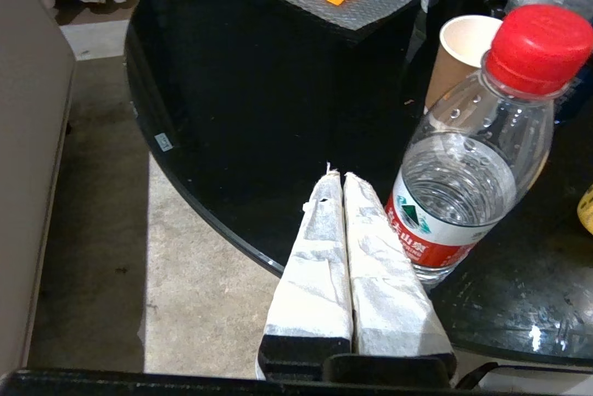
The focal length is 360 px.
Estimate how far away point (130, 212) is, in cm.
82.2
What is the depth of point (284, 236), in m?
0.316
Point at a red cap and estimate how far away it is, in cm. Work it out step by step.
Location: (541, 50)
Endpoints: (499, 28), (579, 68)
Apparent size = √((579 - 499)² + (68 - 28)²) = 89 px
Real size ≈ 3.2 cm
Depth = focal length × real size / apparent size = 360 × 3.2 / 89 = 12.9 cm
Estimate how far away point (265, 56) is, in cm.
45.2
